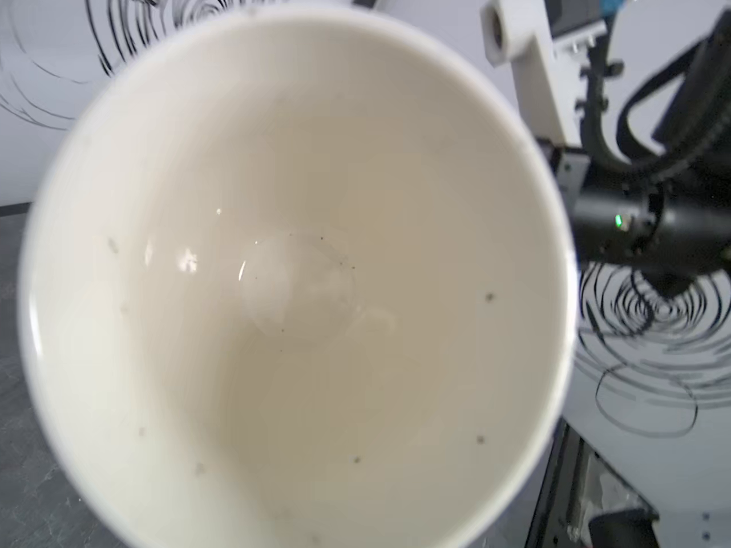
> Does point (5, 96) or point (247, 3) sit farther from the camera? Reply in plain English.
It would be point (247, 3).
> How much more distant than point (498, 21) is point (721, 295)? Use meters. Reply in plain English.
Something like 0.401 meters.
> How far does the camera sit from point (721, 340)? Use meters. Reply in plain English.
Point (721, 340) sits about 0.645 meters away.
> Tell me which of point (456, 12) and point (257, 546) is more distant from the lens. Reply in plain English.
Point (456, 12), by depth.
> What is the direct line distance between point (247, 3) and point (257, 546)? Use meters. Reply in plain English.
About 0.663 meters.
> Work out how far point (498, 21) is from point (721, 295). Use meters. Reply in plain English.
I'd say 0.589 meters.
